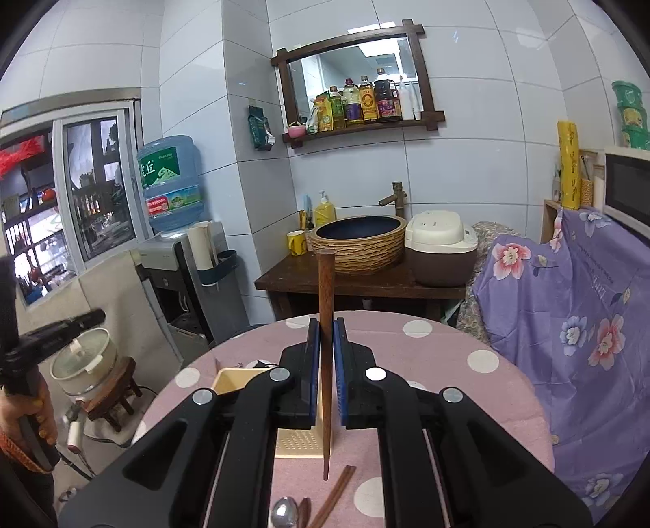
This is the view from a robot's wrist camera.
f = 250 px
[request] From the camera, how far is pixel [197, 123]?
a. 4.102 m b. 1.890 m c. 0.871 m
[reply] c.
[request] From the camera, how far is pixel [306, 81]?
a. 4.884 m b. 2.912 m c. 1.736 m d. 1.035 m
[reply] d.
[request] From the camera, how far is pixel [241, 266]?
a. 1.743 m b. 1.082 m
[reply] b.
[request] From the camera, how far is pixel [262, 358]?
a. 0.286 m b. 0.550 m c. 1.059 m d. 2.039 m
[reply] b.
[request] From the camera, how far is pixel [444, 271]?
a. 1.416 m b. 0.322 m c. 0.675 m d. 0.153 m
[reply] c.
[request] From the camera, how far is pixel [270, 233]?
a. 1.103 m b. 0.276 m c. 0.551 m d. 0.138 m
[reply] a.
